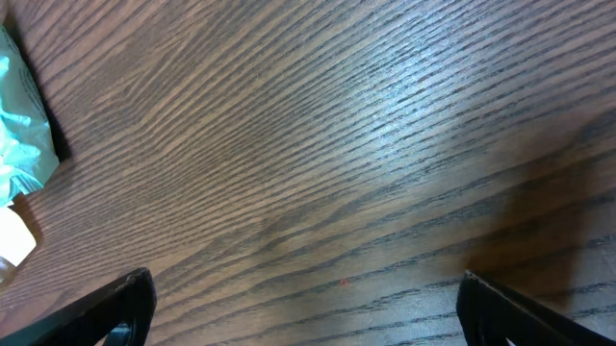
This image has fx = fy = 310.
front-most of the surface at [600, 310], the surface at [70, 207]: surface at [600, 310]
viewer distance to the surface at [222, 182] (centimeters): 14.4
distance camera to the surface at [487, 266] (centimeters): 10.2
nearest pick (the surface at [199, 203], the surface at [558, 306]): surface at [558, 306]
dist the surface at [558, 306] to the surface at [70, 207] (centimeters): 25.3
the surface at [345, 210] depth (from camera) (centimeters): 12.0
